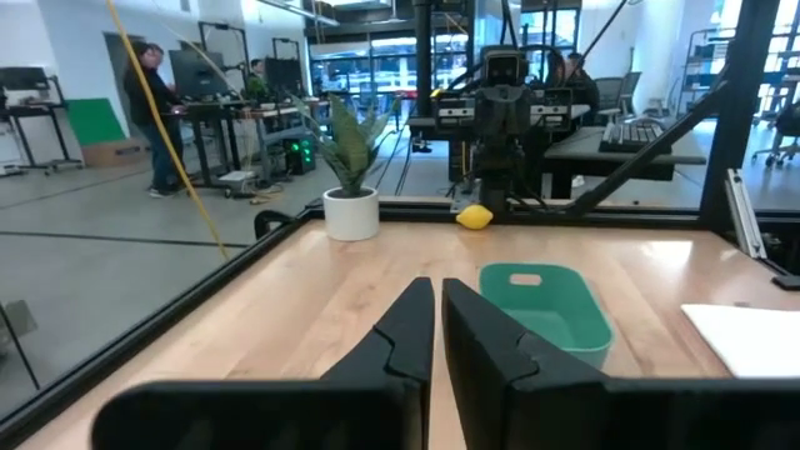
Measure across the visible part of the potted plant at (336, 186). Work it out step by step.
Physical span ≈ 22.1 cm
Edge pixels: (331, 237), (345, 105)
Apparent span = sqrt((345 - 331)^2 + (237 - 105)^2) = 133 px
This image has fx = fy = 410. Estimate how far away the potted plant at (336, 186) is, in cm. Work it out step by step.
Depth = focal length * physical span / apparent span = 410 * 22.1 / 133 = 68.1 cm
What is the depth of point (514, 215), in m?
0.735
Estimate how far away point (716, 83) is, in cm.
61.7
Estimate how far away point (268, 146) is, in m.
4.510
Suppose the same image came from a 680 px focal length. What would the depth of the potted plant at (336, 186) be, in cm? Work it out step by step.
Depth = focal length * physical span / apparent span = 680 * 22.1 / 133 = 113.0 cm
